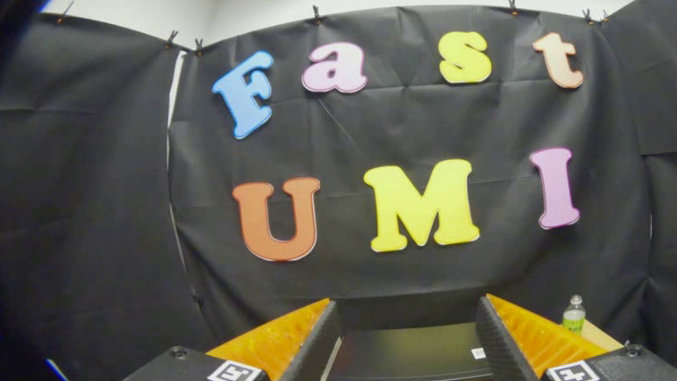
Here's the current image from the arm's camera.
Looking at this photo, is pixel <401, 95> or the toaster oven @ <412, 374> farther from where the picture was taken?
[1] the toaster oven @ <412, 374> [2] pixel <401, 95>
2
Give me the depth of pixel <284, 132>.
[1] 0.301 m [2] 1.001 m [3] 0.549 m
2
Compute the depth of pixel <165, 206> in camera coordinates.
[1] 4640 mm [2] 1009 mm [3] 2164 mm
2
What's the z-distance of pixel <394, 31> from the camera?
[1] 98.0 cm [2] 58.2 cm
1
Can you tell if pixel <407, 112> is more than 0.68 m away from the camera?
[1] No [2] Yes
2
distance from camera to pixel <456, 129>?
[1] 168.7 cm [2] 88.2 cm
2
